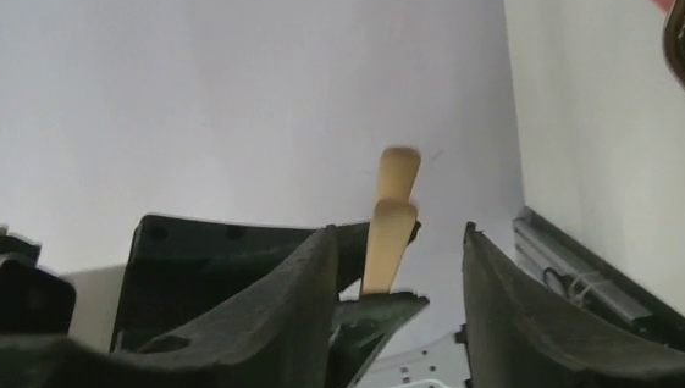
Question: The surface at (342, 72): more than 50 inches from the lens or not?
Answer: no

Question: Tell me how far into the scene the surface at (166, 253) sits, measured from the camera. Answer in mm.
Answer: 238

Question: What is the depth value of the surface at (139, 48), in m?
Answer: 0.775

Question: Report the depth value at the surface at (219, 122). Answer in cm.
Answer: 79.6

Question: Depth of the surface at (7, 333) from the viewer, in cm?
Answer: 20.8

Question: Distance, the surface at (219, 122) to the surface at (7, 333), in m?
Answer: 0.611

